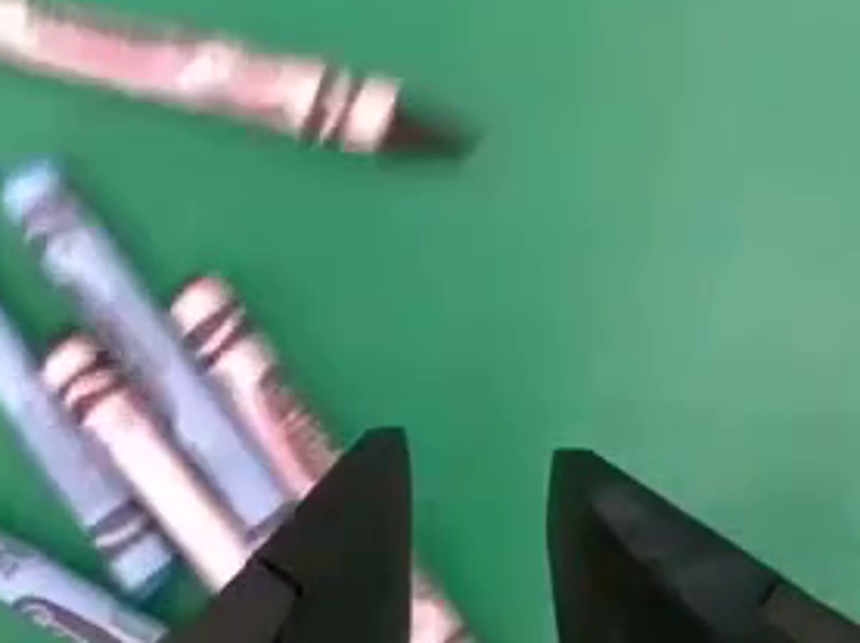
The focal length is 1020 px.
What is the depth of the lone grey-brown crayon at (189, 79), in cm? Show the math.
Real span: about 1.3 cm
Endpoints: (183, 109), (201, 33)
Span in the image = sqrt((201 - 183)^2 + (109 - 33)^2) = 78 px
Distance from the camera = focal length * real span / span in the image = 1020 * 1.3 / 78 = 17.0 cm
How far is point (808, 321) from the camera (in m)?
0.158
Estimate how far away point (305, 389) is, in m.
0.161
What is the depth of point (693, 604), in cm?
7.3
